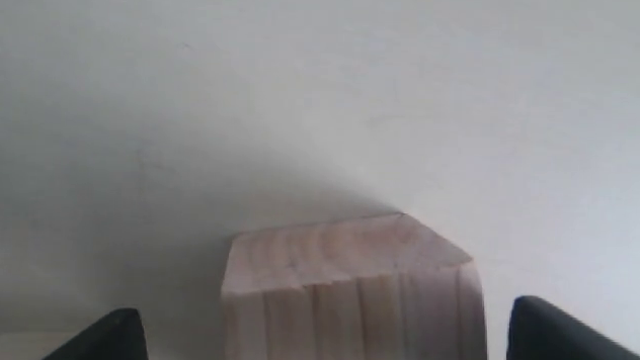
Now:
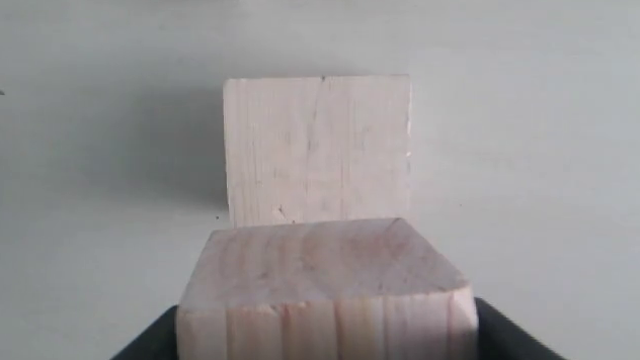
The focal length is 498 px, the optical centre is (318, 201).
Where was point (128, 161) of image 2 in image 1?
out of view
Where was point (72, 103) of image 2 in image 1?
out of view
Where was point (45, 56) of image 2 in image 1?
out of view
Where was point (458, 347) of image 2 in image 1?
moved
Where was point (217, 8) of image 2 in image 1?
out of view
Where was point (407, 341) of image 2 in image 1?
moved
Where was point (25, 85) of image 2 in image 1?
out of view
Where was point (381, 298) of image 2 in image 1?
moved
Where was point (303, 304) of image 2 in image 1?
moved
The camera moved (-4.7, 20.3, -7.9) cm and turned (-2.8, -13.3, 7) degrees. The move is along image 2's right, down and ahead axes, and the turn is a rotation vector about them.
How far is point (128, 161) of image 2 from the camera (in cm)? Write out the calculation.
In image 1: out of view, so can't triangulate
Estimated depth ≈ 30.5 cm
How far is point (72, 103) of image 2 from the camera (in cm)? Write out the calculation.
In image 1: out of view, so can't triangulate
Estimated depth ≈ 30.1 cm
